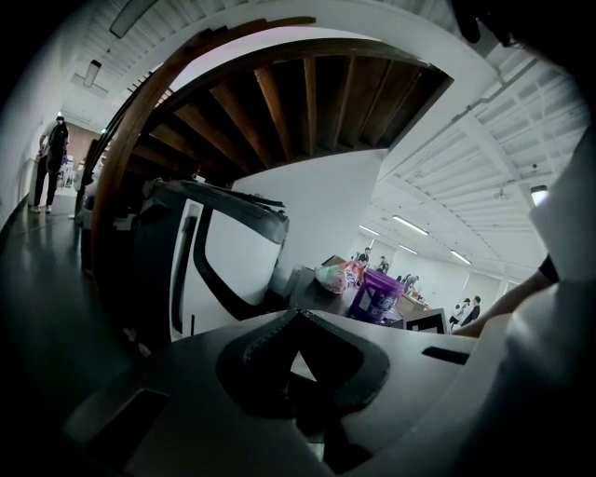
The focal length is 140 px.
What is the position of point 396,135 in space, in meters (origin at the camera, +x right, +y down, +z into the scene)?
(1.203, -1.266, 1.250)

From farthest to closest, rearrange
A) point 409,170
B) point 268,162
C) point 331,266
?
point 409,170 > point 268,162 > point 331,266

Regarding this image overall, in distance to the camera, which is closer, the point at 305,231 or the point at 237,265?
the point at 237,265

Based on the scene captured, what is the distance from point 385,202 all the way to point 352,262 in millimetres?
3454

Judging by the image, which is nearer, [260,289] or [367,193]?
[260,289]

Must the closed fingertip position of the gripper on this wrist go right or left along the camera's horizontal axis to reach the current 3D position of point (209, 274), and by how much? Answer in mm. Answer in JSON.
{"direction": "left", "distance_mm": 320}

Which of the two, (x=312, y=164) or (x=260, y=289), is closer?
(x=260, y=289)

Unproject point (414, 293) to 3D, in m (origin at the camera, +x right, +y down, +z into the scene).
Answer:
(4.168, 1.883, 3.920)

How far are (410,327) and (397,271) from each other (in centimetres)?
577.1

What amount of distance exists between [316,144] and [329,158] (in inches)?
9.44

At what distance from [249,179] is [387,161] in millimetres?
1916

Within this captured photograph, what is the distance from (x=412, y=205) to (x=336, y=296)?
333.2 centimetres

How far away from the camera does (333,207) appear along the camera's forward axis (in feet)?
5.559

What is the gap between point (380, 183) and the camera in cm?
247.5

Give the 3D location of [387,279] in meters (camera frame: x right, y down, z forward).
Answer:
(0.350, 0.151, 0.474)

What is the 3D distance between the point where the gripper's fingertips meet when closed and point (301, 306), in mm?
308

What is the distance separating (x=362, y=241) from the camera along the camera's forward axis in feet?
16.039

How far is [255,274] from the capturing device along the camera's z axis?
53.4 centimetres

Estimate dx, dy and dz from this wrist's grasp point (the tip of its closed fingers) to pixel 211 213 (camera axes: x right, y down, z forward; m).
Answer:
(-0.296, -0.145, 0.325)

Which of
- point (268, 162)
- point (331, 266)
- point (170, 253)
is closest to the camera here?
point (170, 253)

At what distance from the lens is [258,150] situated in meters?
1.297

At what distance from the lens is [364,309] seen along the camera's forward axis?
1.486 ft

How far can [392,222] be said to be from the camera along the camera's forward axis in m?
3.811

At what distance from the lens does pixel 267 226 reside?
526mm

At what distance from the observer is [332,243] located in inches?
69.00

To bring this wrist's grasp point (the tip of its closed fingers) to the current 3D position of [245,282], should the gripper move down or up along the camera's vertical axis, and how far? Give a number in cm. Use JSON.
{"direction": "down", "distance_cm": 11.0}

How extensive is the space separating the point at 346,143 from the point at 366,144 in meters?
0.274
